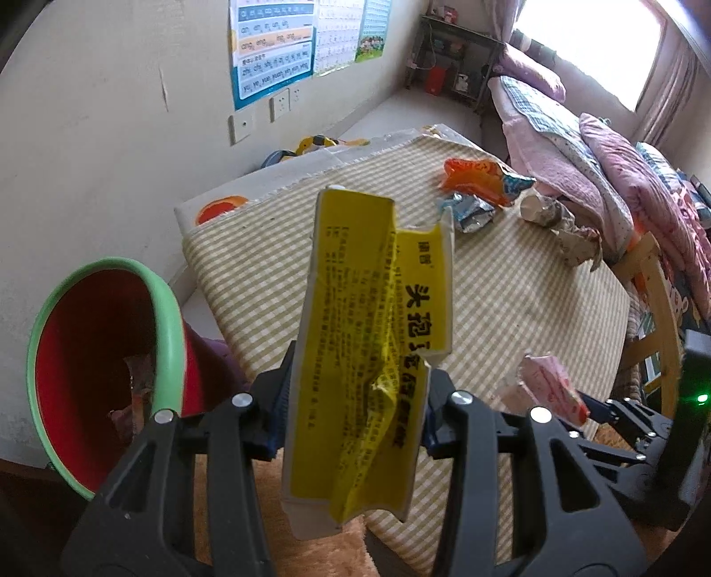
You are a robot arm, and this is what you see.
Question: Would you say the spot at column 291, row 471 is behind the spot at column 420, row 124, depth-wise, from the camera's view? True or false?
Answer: false

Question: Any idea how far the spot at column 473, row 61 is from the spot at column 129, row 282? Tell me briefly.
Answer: The distance is about 274.3 cm.

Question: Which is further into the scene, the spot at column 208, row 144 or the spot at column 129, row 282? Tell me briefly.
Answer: The spot at column 208, row 144 is further away.

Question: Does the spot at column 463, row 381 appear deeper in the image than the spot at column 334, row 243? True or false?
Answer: true

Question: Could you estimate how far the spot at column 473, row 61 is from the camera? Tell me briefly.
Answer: I'd estimate 167.4 cm.

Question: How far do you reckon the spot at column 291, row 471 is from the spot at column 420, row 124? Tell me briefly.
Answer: I'd say 181.5 cm.

